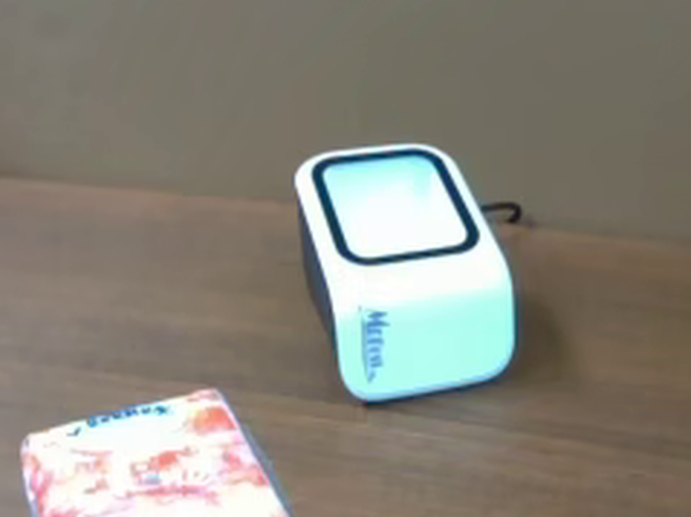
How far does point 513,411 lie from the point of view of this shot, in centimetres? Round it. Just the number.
44
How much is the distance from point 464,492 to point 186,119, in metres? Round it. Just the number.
0.39
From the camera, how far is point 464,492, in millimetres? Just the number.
391
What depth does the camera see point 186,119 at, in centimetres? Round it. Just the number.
68
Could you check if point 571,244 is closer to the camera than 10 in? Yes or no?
no
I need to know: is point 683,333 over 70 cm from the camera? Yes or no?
no
